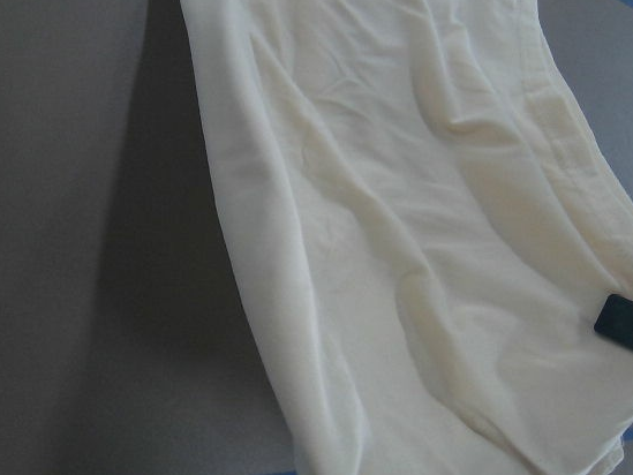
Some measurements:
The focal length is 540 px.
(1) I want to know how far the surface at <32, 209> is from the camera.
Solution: 23.1 centimetres
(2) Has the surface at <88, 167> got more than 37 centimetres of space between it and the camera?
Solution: no
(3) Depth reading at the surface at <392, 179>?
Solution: 31.4 centimetres
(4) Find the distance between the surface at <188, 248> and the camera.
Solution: 26.7 centimetres
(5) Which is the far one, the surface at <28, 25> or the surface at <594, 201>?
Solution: the surface at <594, 201>
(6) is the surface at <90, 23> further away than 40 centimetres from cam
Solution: no
